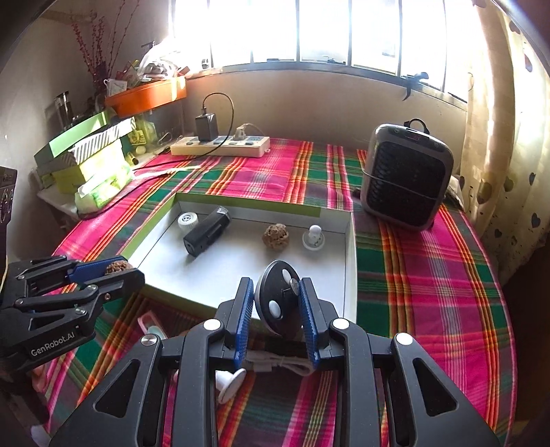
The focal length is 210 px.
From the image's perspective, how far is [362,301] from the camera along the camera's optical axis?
18.7 cm

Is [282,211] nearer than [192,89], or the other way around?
[282,211]

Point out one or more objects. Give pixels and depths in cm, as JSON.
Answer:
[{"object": "oval black remote", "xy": [276, 298], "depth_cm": 10.5}]

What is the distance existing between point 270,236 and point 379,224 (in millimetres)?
158

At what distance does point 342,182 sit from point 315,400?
1.080ft

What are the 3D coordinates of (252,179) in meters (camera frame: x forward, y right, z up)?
(0.358, -0.037, 0.088)

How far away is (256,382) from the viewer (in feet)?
0.447

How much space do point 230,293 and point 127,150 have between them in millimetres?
640

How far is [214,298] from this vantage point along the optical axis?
193mm

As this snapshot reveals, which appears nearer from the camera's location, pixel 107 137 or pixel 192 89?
pixel 107 137

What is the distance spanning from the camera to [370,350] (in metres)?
0.061

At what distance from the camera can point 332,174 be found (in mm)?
378

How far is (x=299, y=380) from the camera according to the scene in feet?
0.450

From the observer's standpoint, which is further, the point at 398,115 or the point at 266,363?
the point at 398,115

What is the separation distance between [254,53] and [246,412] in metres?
0.734

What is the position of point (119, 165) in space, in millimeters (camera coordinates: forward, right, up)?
(364, -343, 145)

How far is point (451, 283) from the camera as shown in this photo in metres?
0.188

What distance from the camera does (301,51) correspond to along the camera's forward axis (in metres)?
0.421
